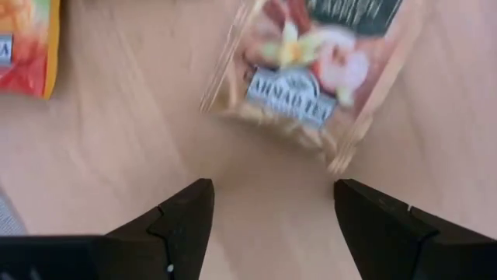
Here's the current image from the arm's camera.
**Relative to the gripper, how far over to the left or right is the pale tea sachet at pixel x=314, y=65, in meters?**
right: 0.014 m

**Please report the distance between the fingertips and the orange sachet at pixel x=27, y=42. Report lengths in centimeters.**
11.0 cm

